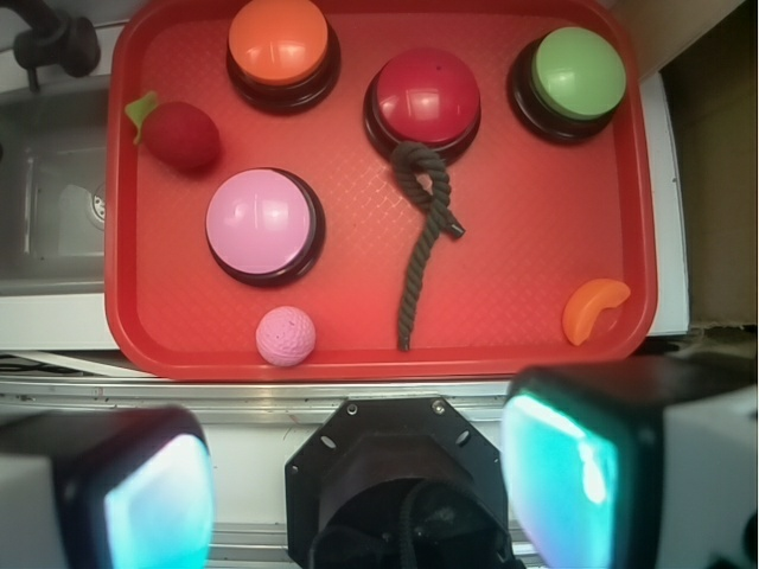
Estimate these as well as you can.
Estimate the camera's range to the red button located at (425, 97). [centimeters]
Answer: 26 centimeters
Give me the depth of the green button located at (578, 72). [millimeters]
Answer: 264 millimeters
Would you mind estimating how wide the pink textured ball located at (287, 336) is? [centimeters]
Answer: 4 centimeters
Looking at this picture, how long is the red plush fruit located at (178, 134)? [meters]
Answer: 0.07 meters
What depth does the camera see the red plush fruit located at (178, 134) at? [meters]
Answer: 0.26 meters
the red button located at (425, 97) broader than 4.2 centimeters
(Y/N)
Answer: Y
